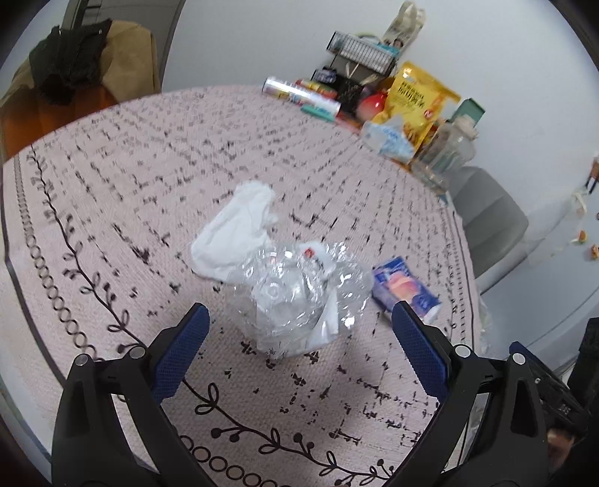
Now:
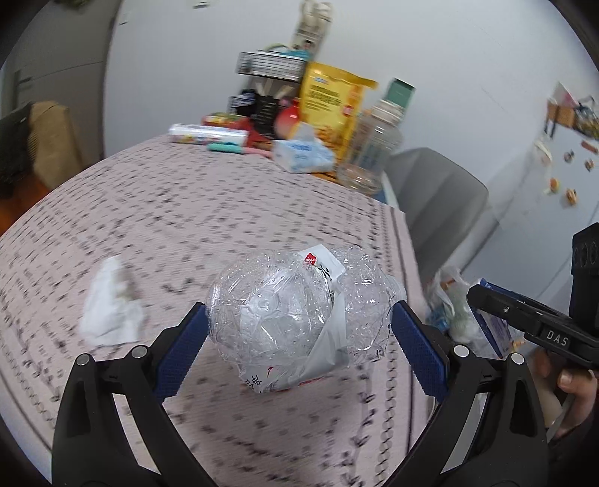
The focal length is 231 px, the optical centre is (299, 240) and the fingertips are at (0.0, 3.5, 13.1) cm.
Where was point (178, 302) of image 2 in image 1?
[305, 233]
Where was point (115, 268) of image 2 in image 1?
[268, 191]
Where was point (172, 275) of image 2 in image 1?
[299, 208]
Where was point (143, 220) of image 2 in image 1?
[254, 150]
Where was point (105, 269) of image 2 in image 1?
[253, 189]
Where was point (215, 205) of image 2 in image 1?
[322, 159]
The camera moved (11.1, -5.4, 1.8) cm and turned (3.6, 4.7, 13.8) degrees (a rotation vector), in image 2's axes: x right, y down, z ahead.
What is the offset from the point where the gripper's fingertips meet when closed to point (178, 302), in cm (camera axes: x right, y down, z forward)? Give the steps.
Match in image 1: (305, 233)
Lens distortion: too large to triangulate
Depth ~ 20.4 cm
Right of the camera ~ -12.2 cm
Down from the camera ~ 6.3 cm
From the fingertips = (right, down, depth) - fingertips = (-12.2, 6.3, 20.4) - (0.0, 3.5, 13.1) = (-12.2, 2.8, 7.3) cm
Would the fingertips close on that exact spot? no
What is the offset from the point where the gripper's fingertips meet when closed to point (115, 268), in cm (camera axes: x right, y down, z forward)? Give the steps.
Match in image 1: (268, 191)
Lens distortion: too large to triangulate
Depth ~ 15.9 cm
Right of the camera ~ -16.7 cm
Down from the camera ~ 2.5 cm
From the fingertips = (right, down, depth) - fingertips = (-16.7, 2.5, 15.9) - (0.0, 3.5, 13.1) = (-16.7, -1.0, 2.8) cm
Would the fingertips close on that exact spot? no
